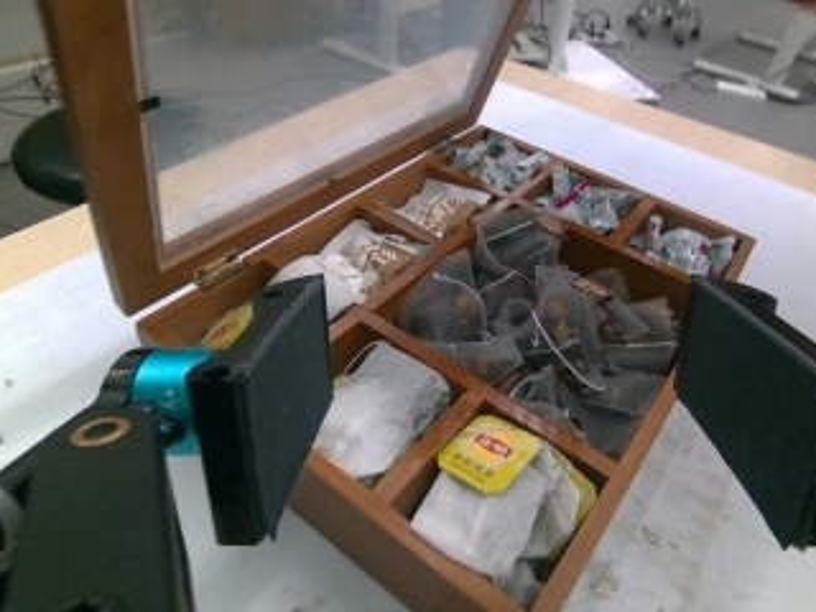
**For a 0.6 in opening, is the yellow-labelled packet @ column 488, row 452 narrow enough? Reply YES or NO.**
NO.

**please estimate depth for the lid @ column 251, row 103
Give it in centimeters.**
That's 20.3 cm.

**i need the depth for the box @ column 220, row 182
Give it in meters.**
The box @ column 220, row 182 sits about 0.219 m away.

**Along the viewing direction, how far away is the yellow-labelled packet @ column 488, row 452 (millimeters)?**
It's about 196 mm away.

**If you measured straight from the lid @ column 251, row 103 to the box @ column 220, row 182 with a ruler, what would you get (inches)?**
1.4 in

